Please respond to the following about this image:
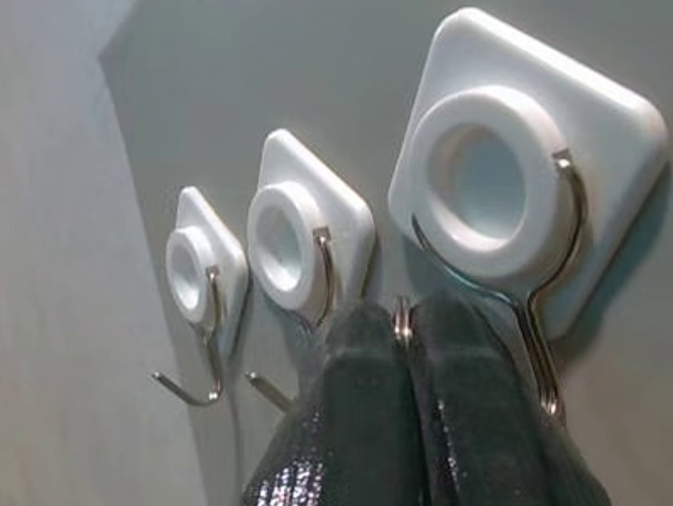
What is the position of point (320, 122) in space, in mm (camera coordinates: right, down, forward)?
(-3, -30, 157)

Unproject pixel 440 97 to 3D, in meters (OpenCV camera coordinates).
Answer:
(0.018, -0.027, 0.117)

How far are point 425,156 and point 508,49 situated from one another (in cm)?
2.2

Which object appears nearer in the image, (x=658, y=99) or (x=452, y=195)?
(x=658, y=99)

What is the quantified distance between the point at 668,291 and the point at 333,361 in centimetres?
5.1

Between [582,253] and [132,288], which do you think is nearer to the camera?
[582,253]

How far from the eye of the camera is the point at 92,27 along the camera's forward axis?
11.05 inches

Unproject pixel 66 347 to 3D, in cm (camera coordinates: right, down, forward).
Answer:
(-16.0, 5.7, 40.4)

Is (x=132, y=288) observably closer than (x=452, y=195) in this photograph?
No

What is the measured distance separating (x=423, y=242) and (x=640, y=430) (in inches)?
1.85

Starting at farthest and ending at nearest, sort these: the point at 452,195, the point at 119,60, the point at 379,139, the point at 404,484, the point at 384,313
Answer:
the point at 119,60
the point at 379,139
the point at 452,195
the point at 384,313
the point at 404,484

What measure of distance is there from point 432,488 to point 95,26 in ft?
0.865

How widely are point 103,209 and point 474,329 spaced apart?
25.1 cm

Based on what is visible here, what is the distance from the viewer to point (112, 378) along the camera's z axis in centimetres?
33.5

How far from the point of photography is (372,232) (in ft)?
0.474

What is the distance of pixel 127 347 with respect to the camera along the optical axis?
0.307 m

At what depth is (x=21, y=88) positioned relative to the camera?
39.3cm

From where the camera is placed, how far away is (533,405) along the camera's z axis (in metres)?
0.070

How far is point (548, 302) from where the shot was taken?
106mm

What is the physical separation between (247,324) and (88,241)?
0.527ft

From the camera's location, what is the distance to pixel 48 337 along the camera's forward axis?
0.443m

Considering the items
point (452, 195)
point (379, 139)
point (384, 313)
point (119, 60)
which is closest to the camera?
point (384, 313)

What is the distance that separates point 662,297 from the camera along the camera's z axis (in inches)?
3.70
